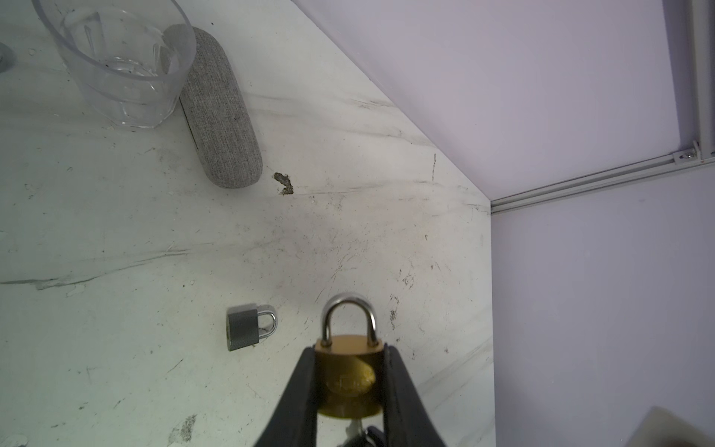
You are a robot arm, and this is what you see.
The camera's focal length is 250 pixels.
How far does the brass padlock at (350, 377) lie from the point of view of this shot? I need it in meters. approx. 0.076 m
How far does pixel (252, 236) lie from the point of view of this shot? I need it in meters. approx. 0.286 m
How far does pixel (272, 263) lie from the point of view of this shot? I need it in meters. approx. 0.295 m
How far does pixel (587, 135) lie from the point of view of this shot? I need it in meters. approx. 0.519 m
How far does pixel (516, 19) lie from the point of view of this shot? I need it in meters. approx. 0.378 m
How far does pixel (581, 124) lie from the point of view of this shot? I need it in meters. approx. 0.502 m
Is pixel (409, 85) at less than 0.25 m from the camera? no
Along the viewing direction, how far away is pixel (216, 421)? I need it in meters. approx. 0.234 m
